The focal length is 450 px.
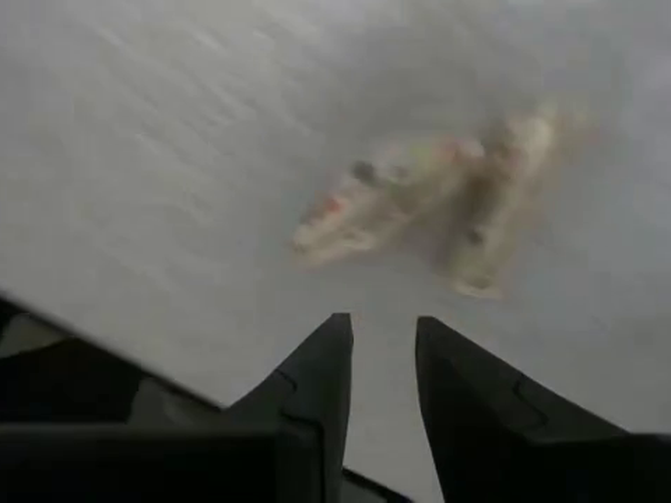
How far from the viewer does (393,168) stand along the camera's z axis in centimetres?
14.7

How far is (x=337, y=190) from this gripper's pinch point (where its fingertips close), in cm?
6.6

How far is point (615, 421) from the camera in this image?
187mm

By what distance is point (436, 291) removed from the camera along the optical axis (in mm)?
176

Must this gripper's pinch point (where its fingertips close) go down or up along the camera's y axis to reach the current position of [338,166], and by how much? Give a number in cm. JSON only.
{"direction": "up", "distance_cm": 4.9}

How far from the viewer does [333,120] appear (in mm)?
152

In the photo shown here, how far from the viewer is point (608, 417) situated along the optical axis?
0.187 meters

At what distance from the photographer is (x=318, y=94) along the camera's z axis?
14.9 cm

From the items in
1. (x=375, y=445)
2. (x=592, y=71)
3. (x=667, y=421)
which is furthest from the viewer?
(x=375, y=445)

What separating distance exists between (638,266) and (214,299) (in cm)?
16.7

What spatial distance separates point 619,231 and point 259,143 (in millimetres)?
127

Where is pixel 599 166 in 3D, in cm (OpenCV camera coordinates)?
(8.3, -2.7, 14.0)

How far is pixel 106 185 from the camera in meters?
0.187

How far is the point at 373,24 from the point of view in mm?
136

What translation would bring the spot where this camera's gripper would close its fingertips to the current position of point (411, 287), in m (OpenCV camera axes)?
(0.017, -0.005, 0.068)

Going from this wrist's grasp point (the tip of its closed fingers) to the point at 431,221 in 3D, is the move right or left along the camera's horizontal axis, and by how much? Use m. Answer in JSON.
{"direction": "right", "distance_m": 0.021}

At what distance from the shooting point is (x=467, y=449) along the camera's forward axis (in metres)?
0.074

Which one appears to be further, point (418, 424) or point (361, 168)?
point (418, 424)

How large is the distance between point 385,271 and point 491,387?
10.8 cm

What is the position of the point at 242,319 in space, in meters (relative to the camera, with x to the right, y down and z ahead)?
(-0.042, 0.031, 0.206)

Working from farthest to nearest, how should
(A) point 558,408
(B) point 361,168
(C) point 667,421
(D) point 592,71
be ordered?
1. (C) point 667,421
2. (B) point 361,168
3. (D) point 592,71
4. (A) point 558,408

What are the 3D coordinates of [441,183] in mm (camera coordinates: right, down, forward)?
(34, -22, 145)

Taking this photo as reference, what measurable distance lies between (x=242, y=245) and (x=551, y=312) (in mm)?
123

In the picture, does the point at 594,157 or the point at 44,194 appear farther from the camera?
the point at 44,194

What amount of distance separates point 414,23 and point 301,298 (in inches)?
4.41

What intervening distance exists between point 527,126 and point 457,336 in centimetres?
8.1

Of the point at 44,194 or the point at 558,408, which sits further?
the point at 44,194
